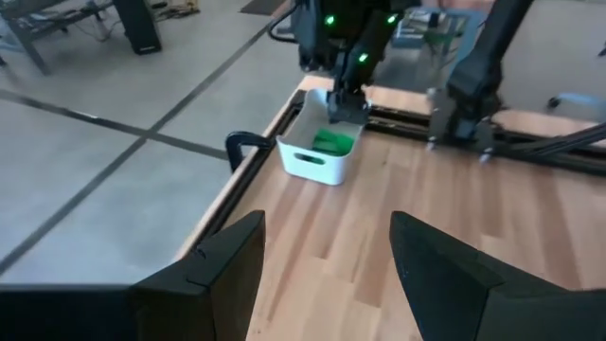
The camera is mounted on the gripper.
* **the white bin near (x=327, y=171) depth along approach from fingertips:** 17 inches
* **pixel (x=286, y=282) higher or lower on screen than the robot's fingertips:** lower
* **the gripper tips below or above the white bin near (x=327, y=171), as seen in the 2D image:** below
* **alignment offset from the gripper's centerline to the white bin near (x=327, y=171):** right by 1 inch, down by 5 inches
